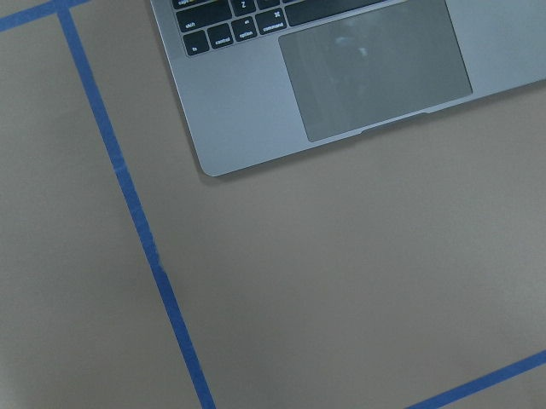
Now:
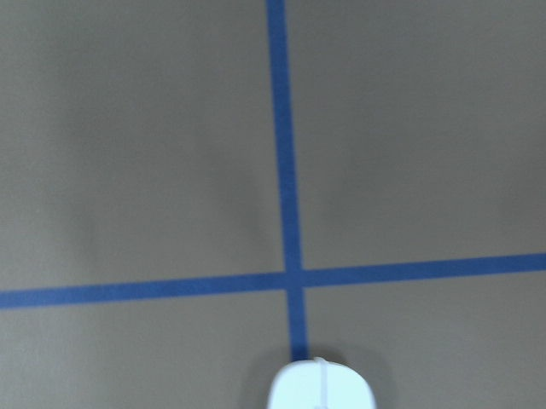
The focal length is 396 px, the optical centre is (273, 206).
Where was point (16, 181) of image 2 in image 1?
out of view
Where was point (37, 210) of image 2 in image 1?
out of view
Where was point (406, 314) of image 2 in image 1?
out of view
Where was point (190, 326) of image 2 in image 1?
out of view
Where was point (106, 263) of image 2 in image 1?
out of view
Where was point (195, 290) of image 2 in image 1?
out of view
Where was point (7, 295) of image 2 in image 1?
out of view
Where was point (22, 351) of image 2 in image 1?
out of view
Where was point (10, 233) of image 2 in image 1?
out of view
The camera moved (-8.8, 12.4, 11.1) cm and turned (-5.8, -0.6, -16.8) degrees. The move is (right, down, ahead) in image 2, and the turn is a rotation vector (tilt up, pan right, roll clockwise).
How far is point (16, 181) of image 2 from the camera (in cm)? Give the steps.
Same point in image 1: out of view, so can't triangulate
Estimated depth ≈ 20.7 cm
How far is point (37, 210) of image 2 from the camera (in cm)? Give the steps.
Same point in image 1: out of view, so can't triangulate
Estimated depth ≈ 20.9 cm
